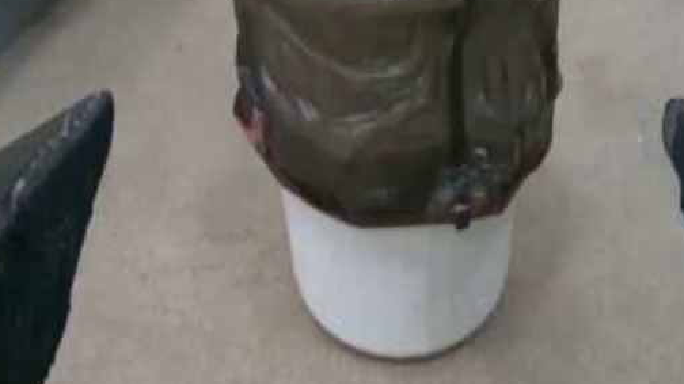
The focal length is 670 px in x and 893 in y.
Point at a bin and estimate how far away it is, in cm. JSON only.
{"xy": [401, 98], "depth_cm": 41.4}
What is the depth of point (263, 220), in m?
0.655
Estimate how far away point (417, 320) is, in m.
0.482
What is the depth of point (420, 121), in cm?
42.1
